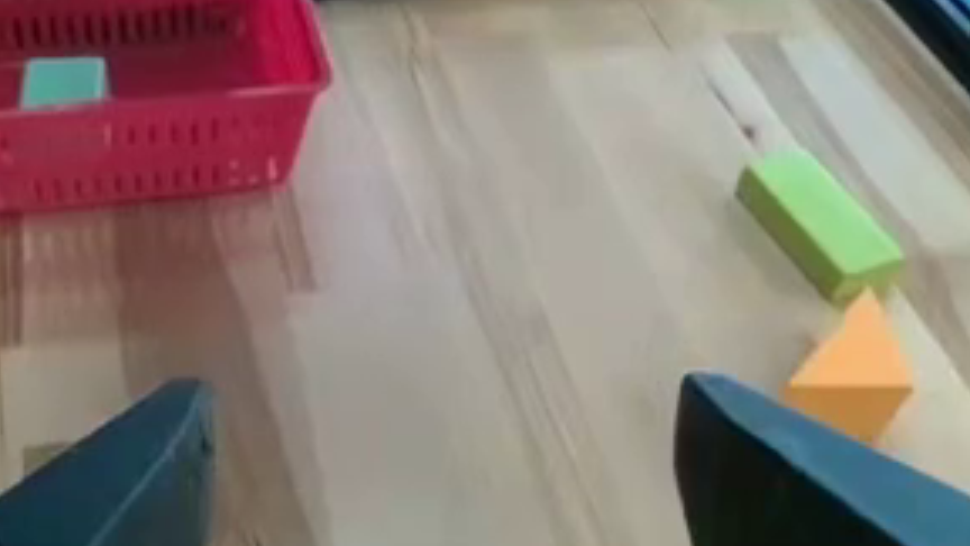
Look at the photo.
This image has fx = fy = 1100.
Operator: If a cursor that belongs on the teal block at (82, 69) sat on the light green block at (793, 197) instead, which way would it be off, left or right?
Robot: Right.
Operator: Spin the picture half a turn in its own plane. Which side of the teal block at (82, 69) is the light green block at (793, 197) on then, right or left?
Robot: Left.
